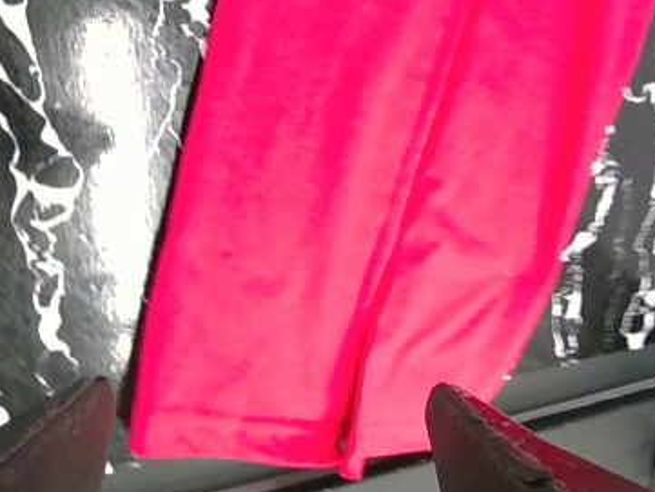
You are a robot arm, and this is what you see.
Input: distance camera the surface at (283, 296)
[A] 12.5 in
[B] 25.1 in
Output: A
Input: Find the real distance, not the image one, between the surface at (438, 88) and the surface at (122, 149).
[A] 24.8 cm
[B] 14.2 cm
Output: B
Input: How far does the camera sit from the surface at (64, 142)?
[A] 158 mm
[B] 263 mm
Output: B
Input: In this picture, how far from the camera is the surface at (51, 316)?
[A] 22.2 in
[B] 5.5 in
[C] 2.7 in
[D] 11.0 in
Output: D
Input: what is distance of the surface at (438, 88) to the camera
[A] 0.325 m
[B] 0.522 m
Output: A
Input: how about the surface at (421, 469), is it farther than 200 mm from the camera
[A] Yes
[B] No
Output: A
